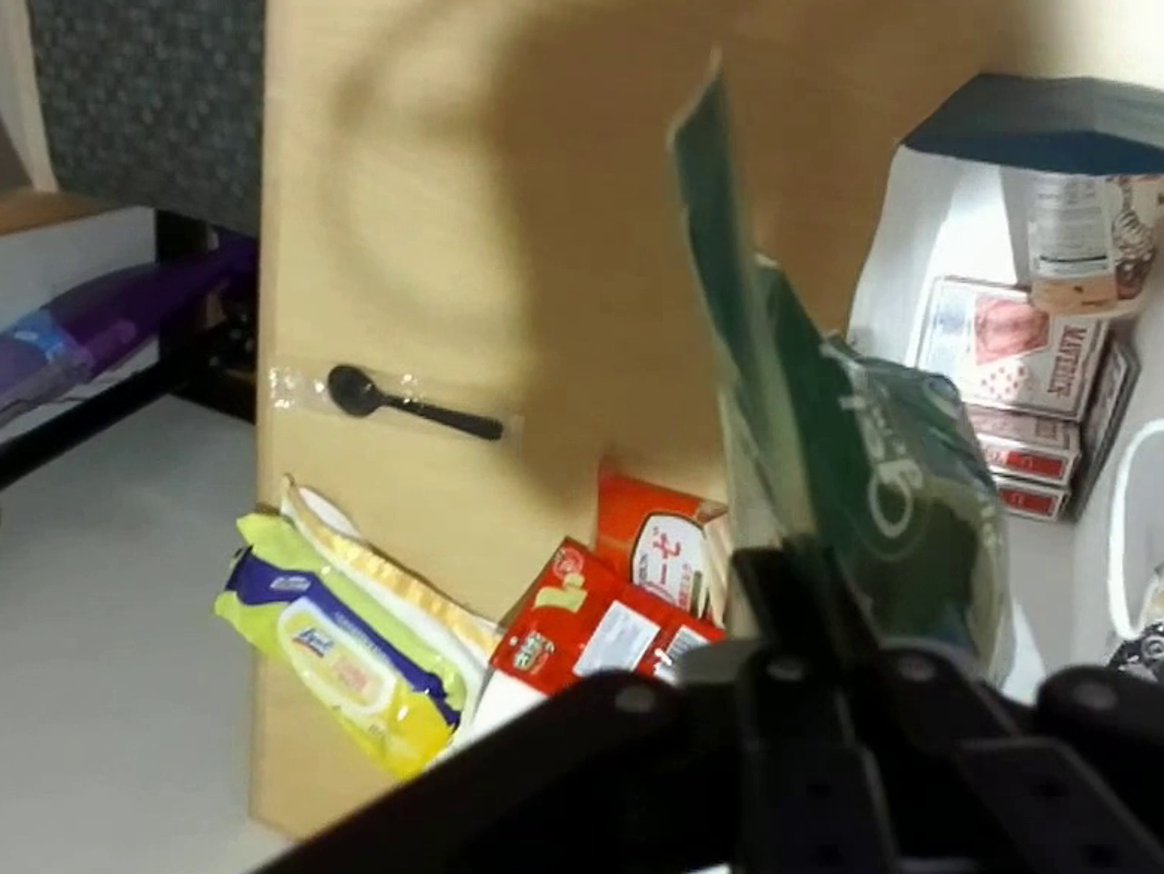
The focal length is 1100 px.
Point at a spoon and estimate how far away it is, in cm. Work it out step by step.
Pixel: (412, 404)
Opposite edges: (326, 381), (490, 442)
Size in the image = sqrt((490 - 326)^2 + (442 - 381)^2) = 175 px
Physical size ≈ 12.8 cm
Depth = focal length * physical size / size in the image = 1100 * 12.8 / 175 = 80.5 cm
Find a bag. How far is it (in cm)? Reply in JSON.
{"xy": [1083, 124], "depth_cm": 36.1}
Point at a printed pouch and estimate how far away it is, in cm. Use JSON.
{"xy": [1092, 235], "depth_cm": 51.8}
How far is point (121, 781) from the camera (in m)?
1.053
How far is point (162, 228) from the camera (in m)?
1.598
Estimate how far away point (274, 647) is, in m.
0.874
